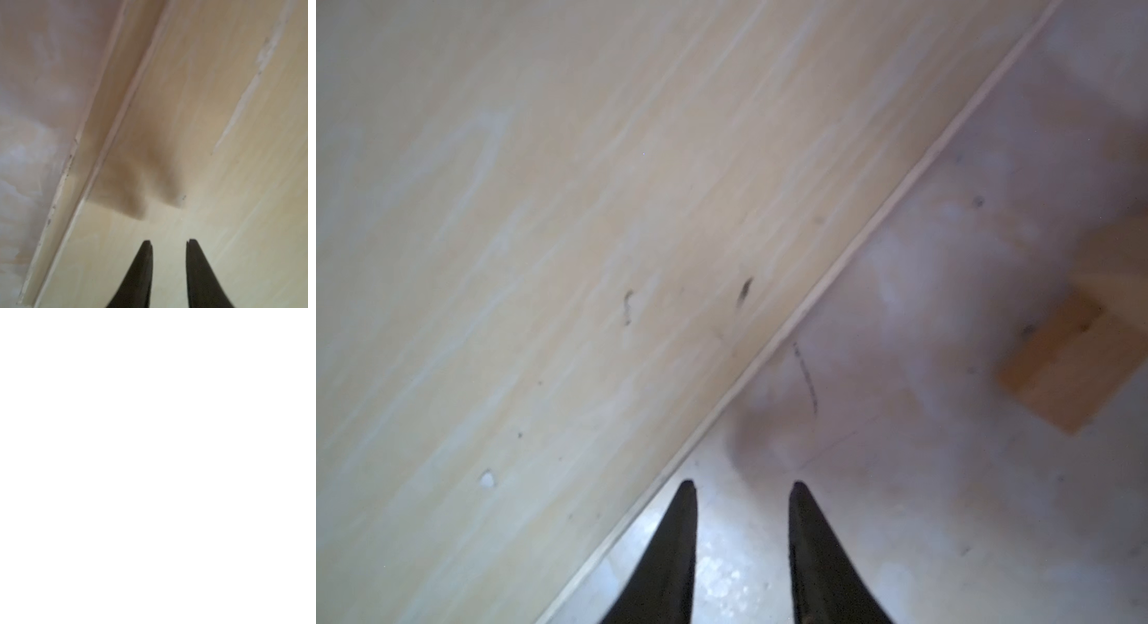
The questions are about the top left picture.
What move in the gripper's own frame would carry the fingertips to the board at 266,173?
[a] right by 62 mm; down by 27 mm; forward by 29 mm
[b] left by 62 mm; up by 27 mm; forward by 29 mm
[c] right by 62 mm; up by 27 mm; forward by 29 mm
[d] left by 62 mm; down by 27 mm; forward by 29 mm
[c] right by 62 mm; up by 27 mm; forward by 29 mm

